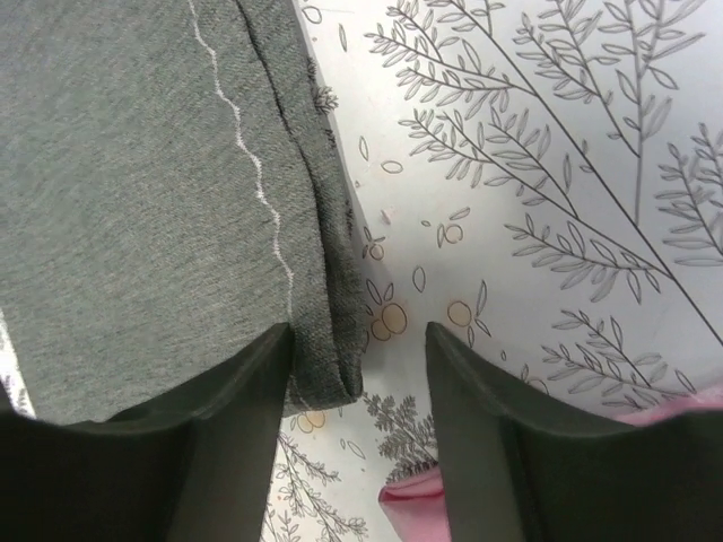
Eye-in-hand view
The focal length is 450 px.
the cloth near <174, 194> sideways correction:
Left: 8.1 centimetres.
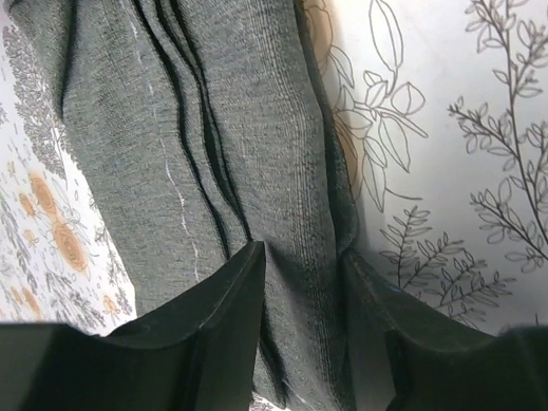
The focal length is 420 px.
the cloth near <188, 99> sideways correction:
Left: 4.3 centimetres.
